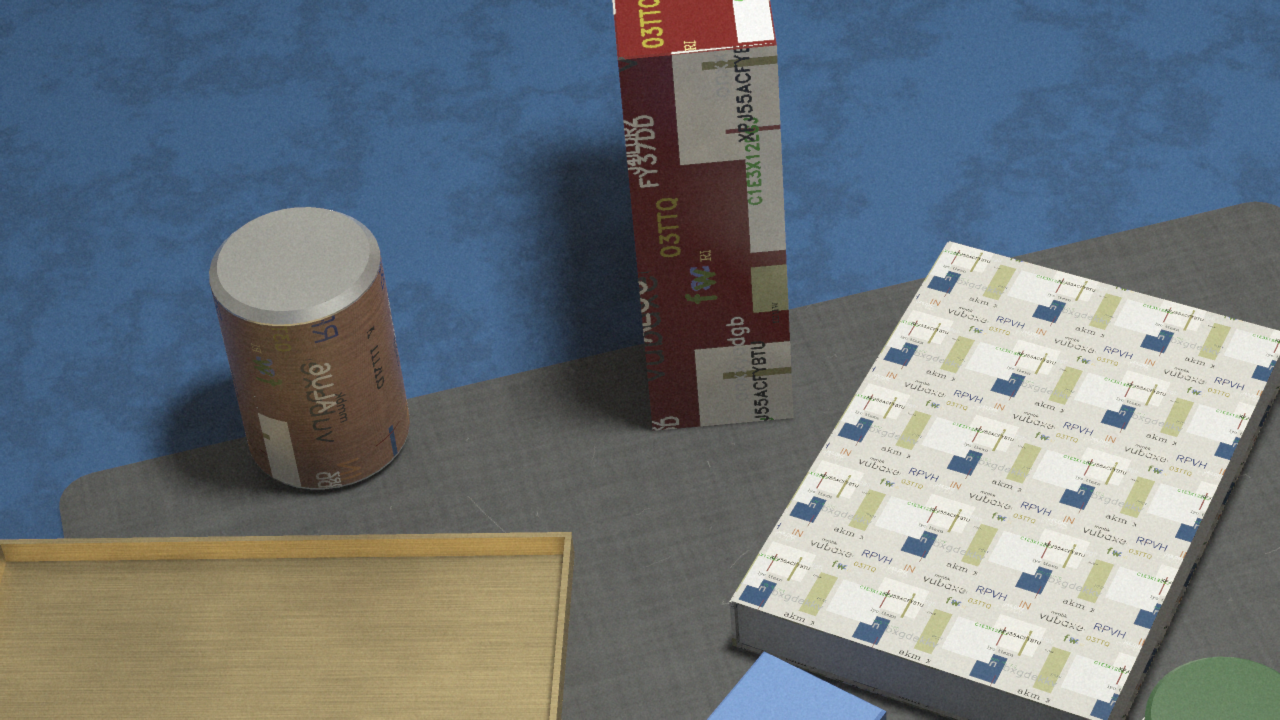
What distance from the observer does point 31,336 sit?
136.0cm

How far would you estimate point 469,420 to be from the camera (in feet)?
4.26

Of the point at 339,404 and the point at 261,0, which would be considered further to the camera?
the point at 261,0

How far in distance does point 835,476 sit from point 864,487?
0.046 feet

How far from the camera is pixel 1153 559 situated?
3.844 ft

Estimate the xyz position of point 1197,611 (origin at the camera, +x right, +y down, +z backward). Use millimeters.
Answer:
(233, 105, -1188)

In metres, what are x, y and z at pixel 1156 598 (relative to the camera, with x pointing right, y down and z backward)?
(0.210, 0.097, -1.157)

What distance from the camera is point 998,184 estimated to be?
1.39 meters

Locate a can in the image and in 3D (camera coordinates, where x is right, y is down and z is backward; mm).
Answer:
[311,346], at (-139, -6, -1207)

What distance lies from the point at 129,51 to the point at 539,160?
9.71 inches

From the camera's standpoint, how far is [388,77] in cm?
148.3

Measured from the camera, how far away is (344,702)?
1181 millimetres

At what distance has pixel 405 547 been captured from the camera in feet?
4.04

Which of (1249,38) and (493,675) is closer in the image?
(493,675)

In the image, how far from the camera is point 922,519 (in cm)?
119.6

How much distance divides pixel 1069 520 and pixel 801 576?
0.12 meters

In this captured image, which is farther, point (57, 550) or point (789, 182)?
point (789, 182)
